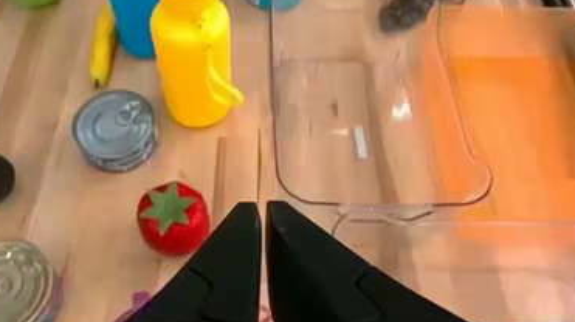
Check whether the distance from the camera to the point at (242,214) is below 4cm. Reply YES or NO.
NO

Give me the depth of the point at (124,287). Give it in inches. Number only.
18

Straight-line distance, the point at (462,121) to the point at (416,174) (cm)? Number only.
9

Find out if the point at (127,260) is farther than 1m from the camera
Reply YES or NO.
NO

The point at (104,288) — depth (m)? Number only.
0.44

